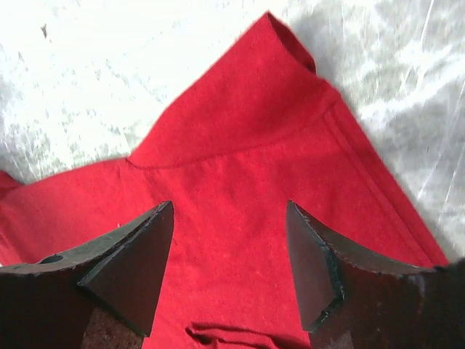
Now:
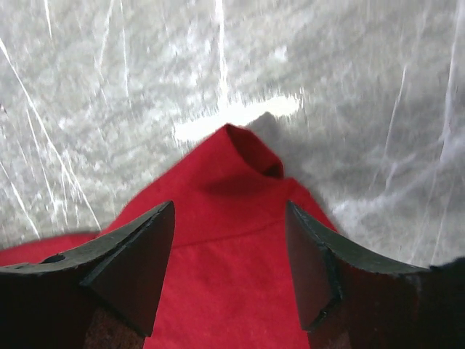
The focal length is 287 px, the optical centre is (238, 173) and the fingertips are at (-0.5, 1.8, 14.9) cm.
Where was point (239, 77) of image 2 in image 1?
out of view
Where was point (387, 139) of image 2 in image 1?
[422, 34]
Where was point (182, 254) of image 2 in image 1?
[210, 166]
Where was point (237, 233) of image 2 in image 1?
[266, 140]
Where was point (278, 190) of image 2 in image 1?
[309, 93]
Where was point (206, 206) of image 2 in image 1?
[237, 112]
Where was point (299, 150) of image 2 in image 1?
[333, 52]
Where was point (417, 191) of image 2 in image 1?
[449, 87]
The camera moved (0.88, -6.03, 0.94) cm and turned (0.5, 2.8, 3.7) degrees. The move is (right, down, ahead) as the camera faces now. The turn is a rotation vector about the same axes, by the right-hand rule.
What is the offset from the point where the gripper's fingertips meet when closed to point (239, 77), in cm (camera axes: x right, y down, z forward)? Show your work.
Same point in image 1: out of view, so can't triangulate
Depth ≈ 16.7 cm
Right of the camera = (x − centre x) × depth ÷ focal length = (239 − 238) × 16.7 ÷ 287 = 0.1 cm
Down from the camera = (y − centre y) × depth ÷ focal length = (77 − 173) × 16.7 ÷ 287 = -5.6 cm
Offset = (right, down, depth) − fingertips = (0.1, -5.6, 16.7) − (-0.5, 1.8, 14.9) = (0.6, -7.4, 1.8) cm
Between the fingers? no
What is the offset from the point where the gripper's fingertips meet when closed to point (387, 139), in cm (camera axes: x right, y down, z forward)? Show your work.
Same point in image 1: (422, 34)
Lens distortion: small
With the camera's turn undone = (422, 34) rotated by (-0.5, -2.8, -3.7) degrees = (393, 30)
Shift in y = 30 − 139 = -109 px
Pixels from centre = 30 − 173 = -143 px
Depth = (focal length × move down − pixels from centre × move ahead) ÷ shift = (287 × (-6.03) − (-143) × 0.94) ÷ (-109) = (-1730.61 − (-134.42)) ÷ (-109) = -1596.19 ÷ (-109) = 14.6 cm
Right of the camera = (x − centre x) × depth ÷ focal length = (387 − 238) × 14.6 ÷ 287 = 7.6 cm
Down from the camera = (y − centre y) × depth ÷ focal length = (139 − 173) × 14.6 ÷ 287 = -1.7 cm
Offset = (right, down, depth) − fingertips = (7.6, -1.7, 14.6) − (-0.5, 1.8, 14.9) = (8.1, -3.5, -0.3) cm
Between the fingers? no
